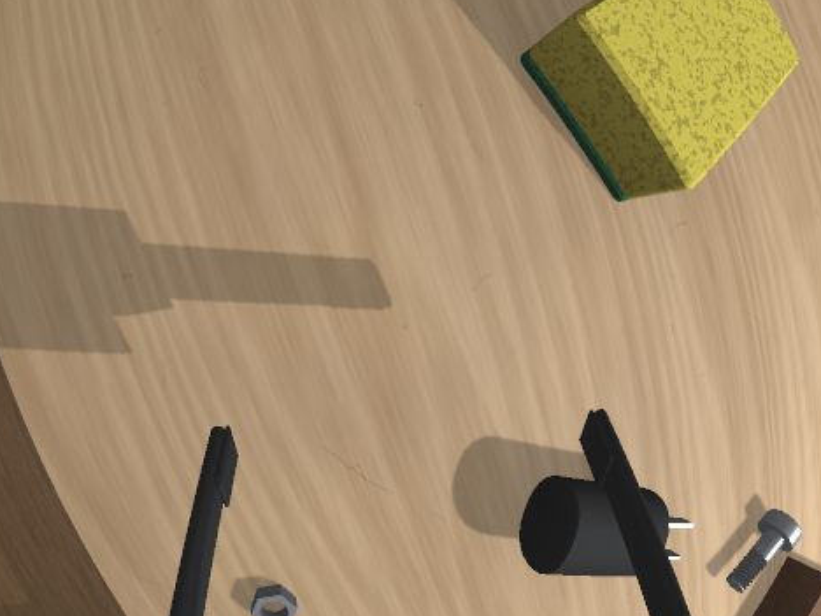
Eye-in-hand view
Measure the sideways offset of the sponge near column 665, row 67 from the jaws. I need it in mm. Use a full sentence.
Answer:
For the fingers to line up with the sponge near column 665, row 67, the hand should shift 75mm right.
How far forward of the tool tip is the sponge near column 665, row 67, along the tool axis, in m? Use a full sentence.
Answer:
The approach-axis offset between the TCP and the sponge near column 665, row 67 is 0.06m.
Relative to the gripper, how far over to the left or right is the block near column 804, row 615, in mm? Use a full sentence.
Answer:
The arm's lateral step to align the jaws with the block near column 804, row 615 is 203mm right.
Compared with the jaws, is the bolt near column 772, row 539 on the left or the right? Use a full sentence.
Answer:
The side of the gripper that the bolt near column 772, row 539 is on is the right.
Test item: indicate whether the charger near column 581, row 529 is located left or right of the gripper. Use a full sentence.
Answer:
For alignment with the charger near column 581, row 529, the direction of travel is right.
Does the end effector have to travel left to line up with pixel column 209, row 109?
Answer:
Yep
